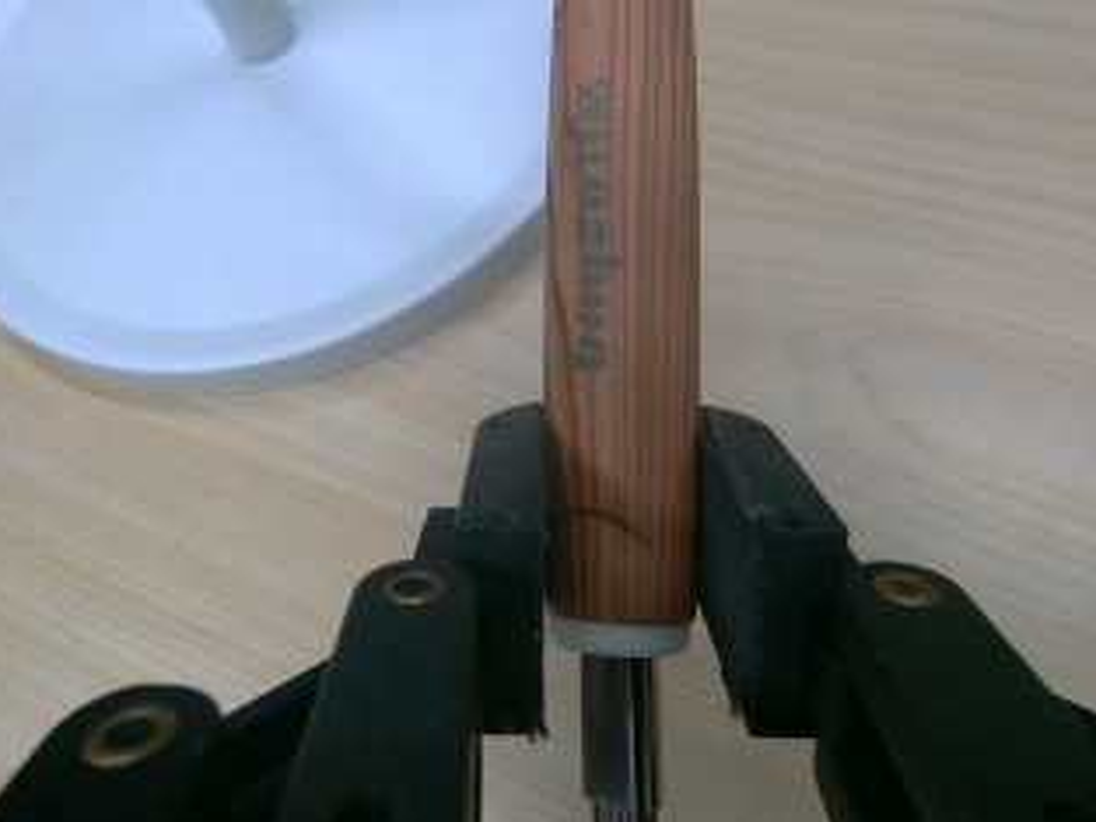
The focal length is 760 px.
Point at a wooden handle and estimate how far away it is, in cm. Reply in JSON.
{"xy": [621, 120], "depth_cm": 8.1}
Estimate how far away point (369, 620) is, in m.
0.063
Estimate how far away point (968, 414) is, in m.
0.156
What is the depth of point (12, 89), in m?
0.225
